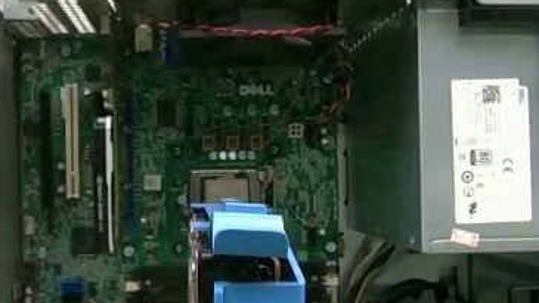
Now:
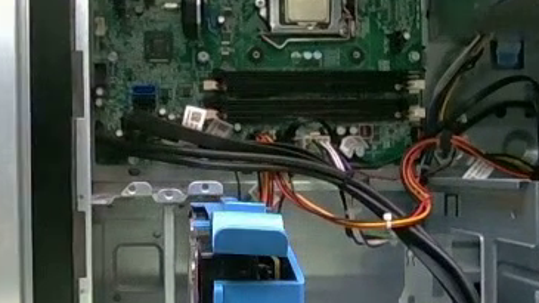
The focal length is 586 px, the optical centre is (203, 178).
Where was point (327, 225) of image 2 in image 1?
out of view
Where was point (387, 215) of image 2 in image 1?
out of view
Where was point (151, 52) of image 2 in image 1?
[78, 248]
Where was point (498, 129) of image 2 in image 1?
out of view
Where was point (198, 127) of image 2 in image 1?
out of view
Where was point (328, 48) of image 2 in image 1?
hidden
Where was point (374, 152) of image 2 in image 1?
out of view
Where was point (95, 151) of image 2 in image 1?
out of view
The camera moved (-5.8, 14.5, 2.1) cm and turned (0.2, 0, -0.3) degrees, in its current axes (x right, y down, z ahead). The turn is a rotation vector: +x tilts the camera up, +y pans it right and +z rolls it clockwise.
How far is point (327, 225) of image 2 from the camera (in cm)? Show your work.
In image 1: out of view, so can't triangulate
Depth: about 44.8 cm
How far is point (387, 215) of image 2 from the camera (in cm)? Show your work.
In image 1: out of view, so can't triangulate
Depth: about 34.7 cm
